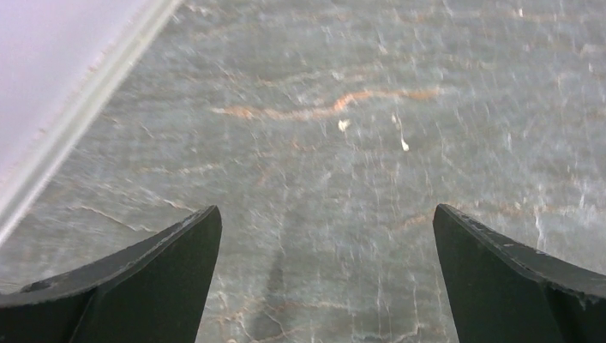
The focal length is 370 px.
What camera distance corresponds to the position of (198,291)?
0.13 meters

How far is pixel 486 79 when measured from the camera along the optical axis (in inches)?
11.30

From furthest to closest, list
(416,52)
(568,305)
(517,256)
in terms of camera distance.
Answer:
(416,52), (517,256), (568,305)

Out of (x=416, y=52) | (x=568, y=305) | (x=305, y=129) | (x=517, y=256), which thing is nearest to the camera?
(x=568, y=305)

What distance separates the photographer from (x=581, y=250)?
0.716 feet

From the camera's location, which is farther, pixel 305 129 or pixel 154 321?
pixel 305 129

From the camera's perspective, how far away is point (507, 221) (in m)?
0.23

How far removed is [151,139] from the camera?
0.922ft

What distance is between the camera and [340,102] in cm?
28.5

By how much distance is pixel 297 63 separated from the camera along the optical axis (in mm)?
307

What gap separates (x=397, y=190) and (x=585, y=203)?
0.415ft

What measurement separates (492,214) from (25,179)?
32.1 centimetres

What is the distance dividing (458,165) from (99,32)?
349 mm

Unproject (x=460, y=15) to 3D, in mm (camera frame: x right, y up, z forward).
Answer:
(142, 141, 323)

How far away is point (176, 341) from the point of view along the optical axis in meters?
0.11

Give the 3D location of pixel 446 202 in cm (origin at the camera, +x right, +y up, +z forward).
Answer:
(9.6, -2.1, 24.1)

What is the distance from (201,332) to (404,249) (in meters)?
0.13

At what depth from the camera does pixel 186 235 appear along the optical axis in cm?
11.7

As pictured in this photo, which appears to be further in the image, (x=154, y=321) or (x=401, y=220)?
(x=401, y=220)

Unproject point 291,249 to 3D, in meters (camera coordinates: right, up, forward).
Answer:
(-0.007, -0.049, 0.234)

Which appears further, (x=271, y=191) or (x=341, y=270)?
(x=271, y=191)

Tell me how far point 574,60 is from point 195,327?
1.121ft

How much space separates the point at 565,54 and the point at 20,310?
373mm
